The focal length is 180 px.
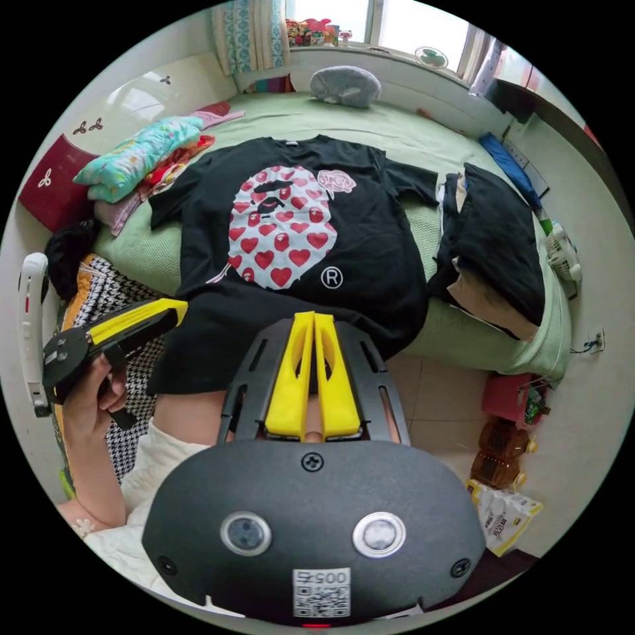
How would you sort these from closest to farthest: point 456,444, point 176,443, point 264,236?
1. point 176,443
2. point 264,236
3. point 456,444

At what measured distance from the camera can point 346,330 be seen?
0.101 m

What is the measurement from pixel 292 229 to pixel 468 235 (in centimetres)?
31.4

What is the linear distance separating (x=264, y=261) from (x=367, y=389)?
31.8 cm

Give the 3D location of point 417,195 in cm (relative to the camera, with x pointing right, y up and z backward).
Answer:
(23.7, 30.5, -34.8)

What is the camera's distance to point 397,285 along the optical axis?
0.309m

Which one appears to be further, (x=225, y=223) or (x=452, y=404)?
(x=452, y=404)

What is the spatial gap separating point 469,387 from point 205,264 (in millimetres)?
1137

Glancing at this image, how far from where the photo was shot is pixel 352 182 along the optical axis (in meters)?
0.373

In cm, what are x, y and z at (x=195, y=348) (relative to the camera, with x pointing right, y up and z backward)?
(-18.5, -4.1, -23.8)

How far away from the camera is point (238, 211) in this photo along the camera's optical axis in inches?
13.34

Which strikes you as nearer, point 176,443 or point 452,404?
point 176,443

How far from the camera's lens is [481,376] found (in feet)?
2.328

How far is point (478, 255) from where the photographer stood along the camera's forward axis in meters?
0.202

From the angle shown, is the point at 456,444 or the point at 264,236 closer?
the point at 264,236

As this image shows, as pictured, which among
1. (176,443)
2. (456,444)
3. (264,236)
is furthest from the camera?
(456,444)

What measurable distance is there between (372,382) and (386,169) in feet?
1.859

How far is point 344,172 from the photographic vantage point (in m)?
0.383

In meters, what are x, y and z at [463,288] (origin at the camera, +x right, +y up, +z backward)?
(0.235, 0.055, -0.244)

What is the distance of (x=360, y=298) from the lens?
0.316m

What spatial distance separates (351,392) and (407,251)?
333mm

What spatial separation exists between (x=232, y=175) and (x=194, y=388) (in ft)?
1.609

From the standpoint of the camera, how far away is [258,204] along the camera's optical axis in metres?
0.353
